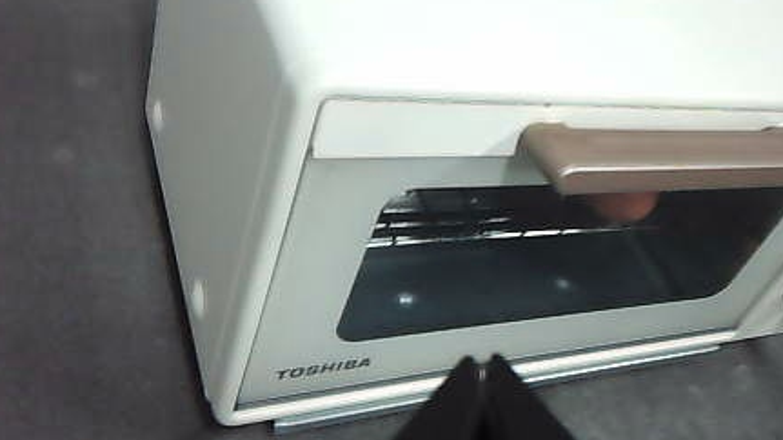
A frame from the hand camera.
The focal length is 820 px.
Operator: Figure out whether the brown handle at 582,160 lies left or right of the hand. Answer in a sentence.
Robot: To grasp the brown handle at 582,160, the jaws have to slide right.
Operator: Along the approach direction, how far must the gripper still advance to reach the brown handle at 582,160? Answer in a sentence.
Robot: Ignoring sideways offset, the brown handle at 582,160 is ahead of the fingertips along the approach axis by 15.8 cm.
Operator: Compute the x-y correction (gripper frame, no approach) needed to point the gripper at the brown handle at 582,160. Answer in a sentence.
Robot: Aligning the claw with the brown handle at 582,160 in the end effector's frame takes 3.2 cm to the right and 2.1 cm down.
